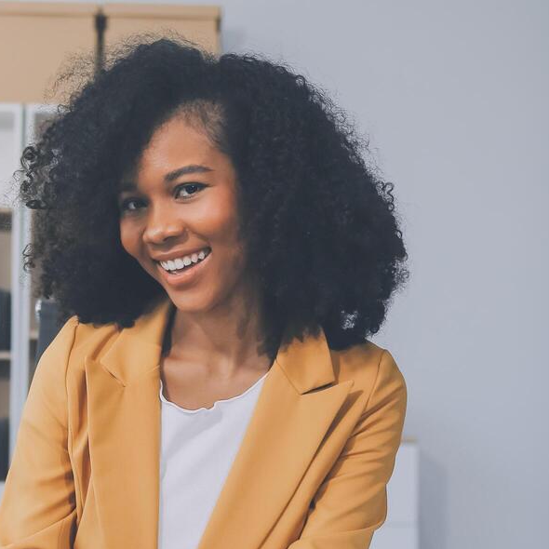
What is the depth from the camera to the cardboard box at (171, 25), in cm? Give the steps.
Opposite edges: (105, 28), (221, 28)
True size across the view: about 37.7 cm
Apparent size = 221 - 105 = 116 px
Focal length: about 1070 px
Distance = focal length * true size / apparent size = 1070 * 37.7 / 116 = 347.8 cm
